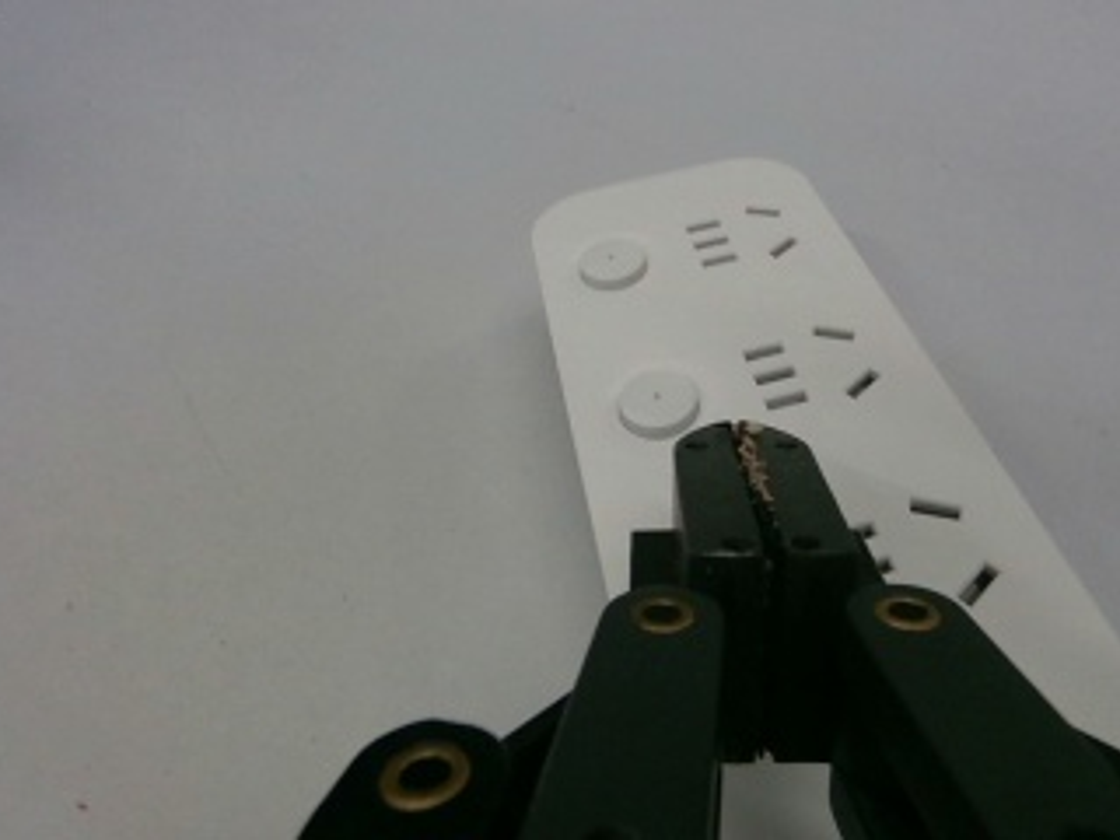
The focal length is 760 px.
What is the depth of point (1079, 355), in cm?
17.8
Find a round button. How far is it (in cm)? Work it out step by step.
Pixel: (663, 393)
Edge pixels: (621, 406), (698, 406)
Size in the image = 698 - 621 = 77 px
True size ≈ 1.4 cm
Depth = focal length × true size / size in the image = 760 × 1.4 / 77 = 13.8 cm
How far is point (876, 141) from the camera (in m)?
0.241
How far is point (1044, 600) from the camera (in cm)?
10.9
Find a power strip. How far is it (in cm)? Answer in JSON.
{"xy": [722, 320], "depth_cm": 15.1}
